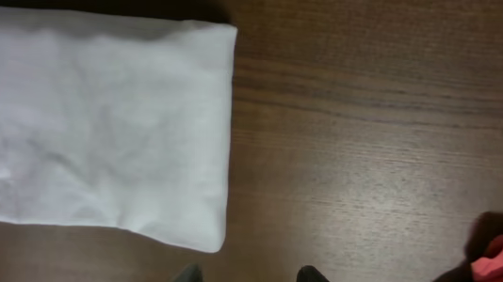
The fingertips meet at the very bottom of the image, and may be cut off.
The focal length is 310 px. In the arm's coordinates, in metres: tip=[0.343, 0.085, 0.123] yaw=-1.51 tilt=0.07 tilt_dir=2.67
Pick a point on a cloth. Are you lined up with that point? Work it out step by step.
Cloth: pixel (91, 92)
Going straight down, the gripper lands at: (257, 128)
Offset right in the image: about -0.111 m
Offset up in the image: about 0.025 m
Image right, in the arm's axes = (cos(yaw), sin(yaw)) = (cos(-1.51), sin(-1.51)) = (0.061, -0.998)
Image up, in the arm's axes = (-sin(yaw), cos(yaw)) = (0.998, 0.061)
Move = offset right * image right + offset up * image up = -0.111 * (0.061, -0.998) + 0.025 * (0.998, 0.061) = (0.018, 0.112) m
Target = tip + move = (0.343, 0.085) + (0.018, 0.112) = (0.361, 0.197) m
Length of the move = sqrt(0.018^2 + 0.112^2) = 0.113 m
Lined up (within 0.02 m)? 0.113 >= 0.02, so no
